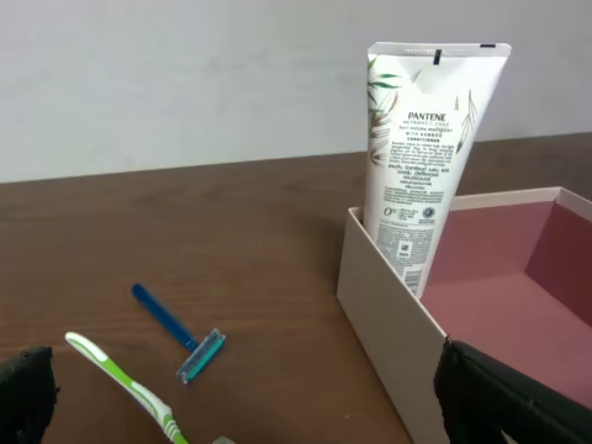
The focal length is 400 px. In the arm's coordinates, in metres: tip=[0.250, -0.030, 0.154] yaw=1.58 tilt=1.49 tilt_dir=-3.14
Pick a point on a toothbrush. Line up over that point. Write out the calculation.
Toothbrush: at (82, 344)
Where the gripper would land: below the image
Offset right in the image ~ -0.120 m
Offset up in the image ~ 0.150 m
Image right, in the arm's axes = (cos(yaw), sin(yaw)) = (cos(1.58), sin(1.58)) = (-0.009, 1.000)
Image up, in the arm's axes = (-sin(yaw), cos(yaw)) = (-1.000, -0.009)
Move = offset right * image right + offset up * image up = -0.120 * (-0.009, 1.000) + 0.150 * (-1.000, -0.009) = (-0.149, -0.121) m
New position = tip + move = (0.250, -0.030) + (-0.149, -0.121) = (0.101, -0.151) m
Length of the move = sqrt((-0.149)**2 + (-0.121)**2) = 0.192 m
Already lined up (within 0.02 m)? 0.192 >= 0.02, so no
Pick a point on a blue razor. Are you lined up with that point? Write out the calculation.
Blue razor: at (205, 350)
Where the gripper would land: below the image
Offset right in the image ~ -0.025 m
Offset up in the image ~ 0.144 m
Image right, in the arm's axes = (cos(yaw), sin(yaw)) = (cos(1.58), sin(1.58)) = (-0.009, 1.000)
Image up, in the arm's axes = (-sin(yaw), cos(yaw)) = (-1.000, -0.009)
Move = offset right * image right + offset up * image up = -0.025 * (-0.009, 1.000) + 0.144 * (-1.000, -0.009) = (-0.144, -0.026) m
New position = tip + move = (0.250, -0.030) + (-0.144, -0.026) = (0.106, -0.056) m
Length of the move = sqrt((-0.144)**2 + (-0.026)**2) = 0.146 m
Lined up (within 0.02 m)? 0.146 >= 0.02, so no
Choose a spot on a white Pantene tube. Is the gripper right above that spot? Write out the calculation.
White Pantene tube: at (433, 80)
Where the gripper would land: below the image
Offset right in the image ~ 0.114 m
Offset up in the image ~ 0.174 m
Image right, in the arm's axes = (cos(yaw), sin(yaw)) = (cos(1.58), sin(1.58)) = (-0.009, 1.000)
Image up, in the arm's axes = (-sin(yaw), cos(yaw)) = (-1.000, -0.009)
Move = offset right * image right + offset up * image up = 0.114 * (-0.009, 1.000) + 0.174 * (-1.000, -0.009) = (-0.175, 0.112) m
New position = tip + move = (0.250, -0.030) + (-0.175, 0.112) = (0.075, 0.082) m
Length of the move = sqrt((-0.175)**2 + 0.112**2) = 0.208 m
Lined up (within 0.02 m)? 0.208 >= 0.02, so no
